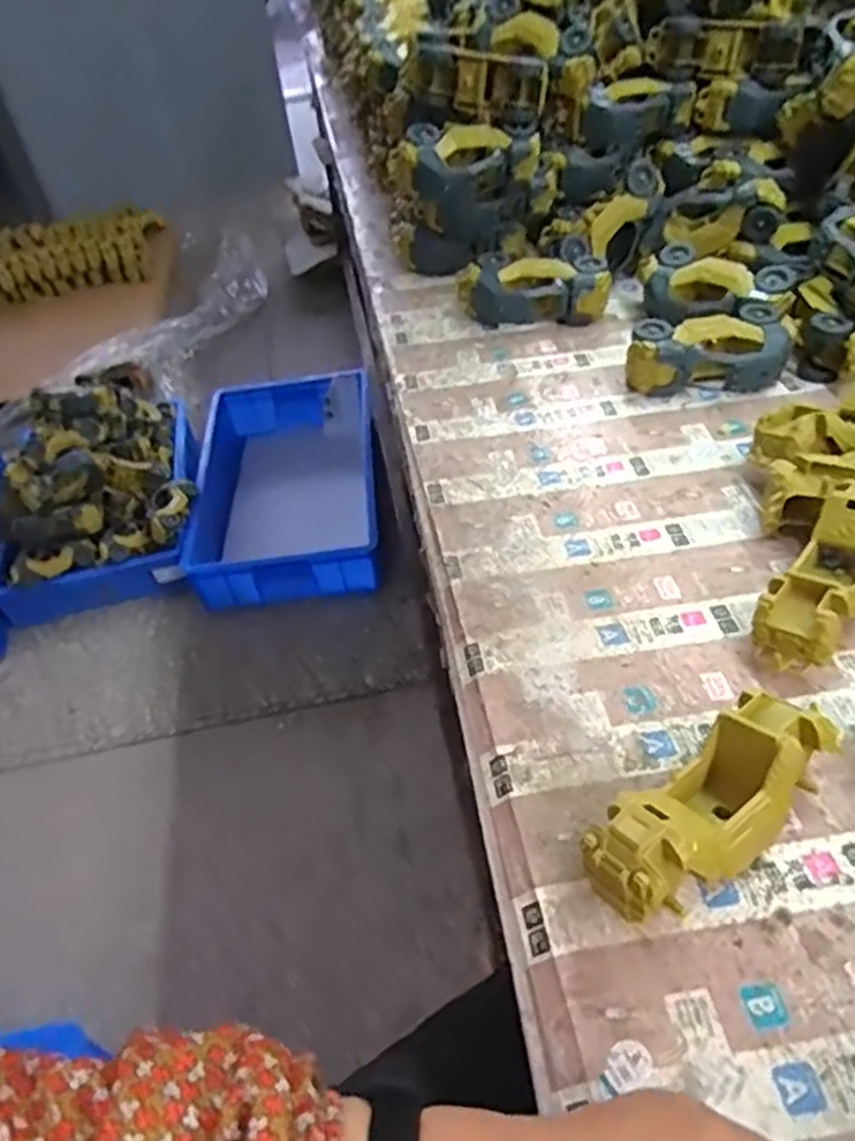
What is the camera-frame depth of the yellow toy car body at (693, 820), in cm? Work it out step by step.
Edges: (600, 897), (824, 715)
Real size across the view ≈ 16.2 cm
Size in pixels = √((824 - 600)² + (897 - 715)²) = 289 px
Focal length ≈ 760 px
Depth = focal length · real size / size in pixels = 760 · 16.2 / 289 = 42.6 cm
